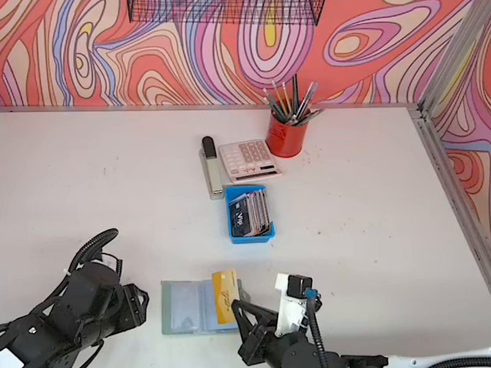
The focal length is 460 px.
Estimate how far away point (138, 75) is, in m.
1.207
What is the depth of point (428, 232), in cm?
100.3
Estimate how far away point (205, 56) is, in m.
1.170
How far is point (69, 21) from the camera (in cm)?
108.5
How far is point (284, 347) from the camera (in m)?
0.666
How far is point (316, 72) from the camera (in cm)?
121.2
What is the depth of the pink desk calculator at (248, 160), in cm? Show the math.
Real size ~ 12.0 cm
Edges: (224, 164), (273, 157)
Size in pixels = sqrt((273 - 224)**2 + (164 - 157)**2) = 49 px
Depth = focal length * real size / size in pixels = 460 * 12.0 / 49 = 112.7 cm
